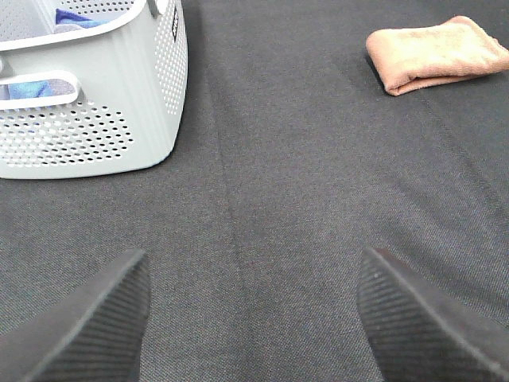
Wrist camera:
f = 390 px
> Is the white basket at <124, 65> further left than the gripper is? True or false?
true
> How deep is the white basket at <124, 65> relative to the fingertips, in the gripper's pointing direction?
261 millimeters in the pointing direction.
